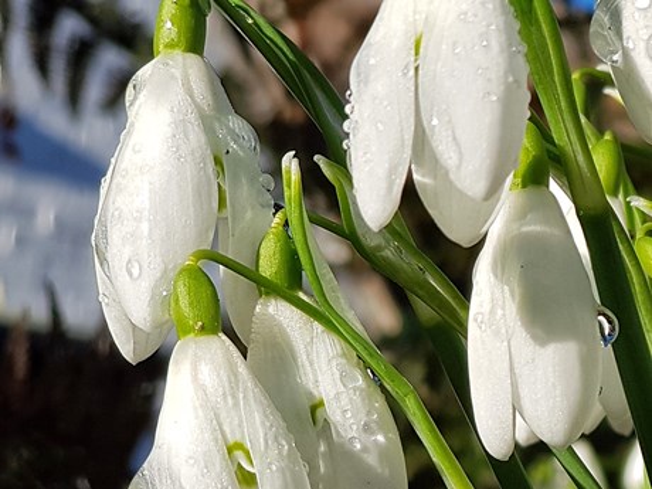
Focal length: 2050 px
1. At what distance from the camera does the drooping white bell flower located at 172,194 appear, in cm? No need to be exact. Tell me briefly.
The camera is separated from the drooping white bell flower located at 172,194 by 16 cm.
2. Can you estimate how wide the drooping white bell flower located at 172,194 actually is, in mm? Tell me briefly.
The drooping white bell flower located at 172,194 is roughly 13 mm across.
